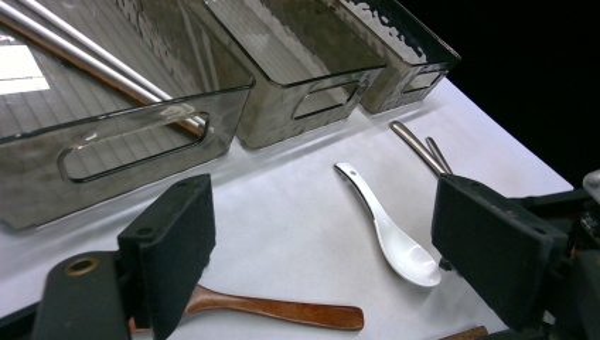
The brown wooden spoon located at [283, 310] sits 0.19 meters from the camera.
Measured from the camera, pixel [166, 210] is 0.07 meters away.
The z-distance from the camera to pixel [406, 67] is 0.33 meters.
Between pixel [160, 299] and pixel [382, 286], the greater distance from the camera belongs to pixel [382, 286].
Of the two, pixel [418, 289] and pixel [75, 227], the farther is pixel [418, 289].
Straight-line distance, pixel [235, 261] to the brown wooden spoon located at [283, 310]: 0.05 meters.
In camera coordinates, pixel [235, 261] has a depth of 0.21 meters.
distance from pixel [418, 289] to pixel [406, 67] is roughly 0.22 meters
